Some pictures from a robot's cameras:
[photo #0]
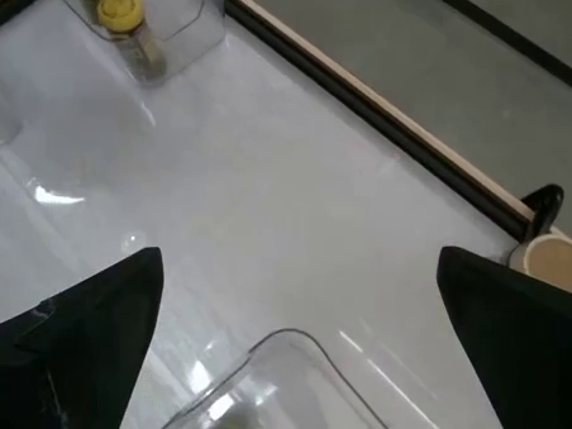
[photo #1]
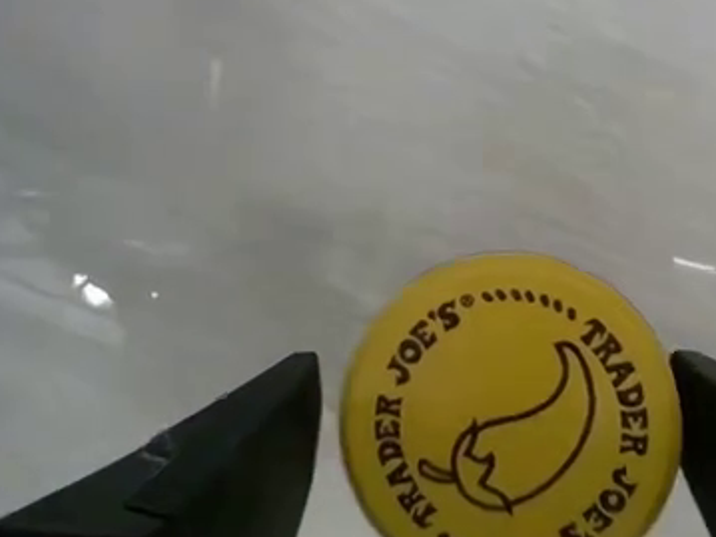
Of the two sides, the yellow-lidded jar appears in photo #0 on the left.
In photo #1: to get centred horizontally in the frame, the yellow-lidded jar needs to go left.
